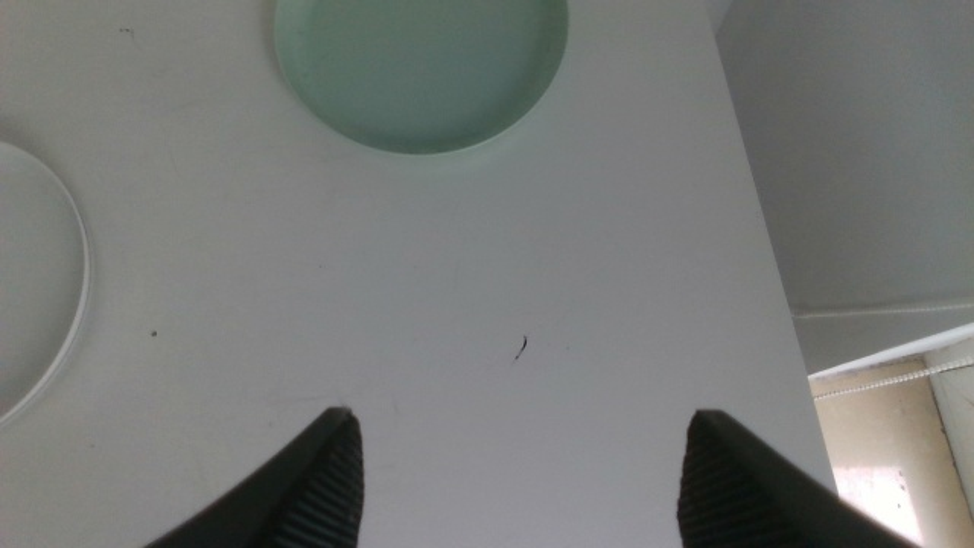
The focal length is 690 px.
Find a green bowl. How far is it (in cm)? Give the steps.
Pixel: (419, 63)
Endpoints: (283, 77), (553, 77)
Size in the image = 553 - 283 = 270 px
True size ~ 17.2 cm
Distance from the camera = focal length * true size / size in the image = 690 * 17.2 / 270 = 44.0 cm
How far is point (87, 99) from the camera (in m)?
0.454
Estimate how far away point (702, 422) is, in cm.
11.1
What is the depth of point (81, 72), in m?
0.461
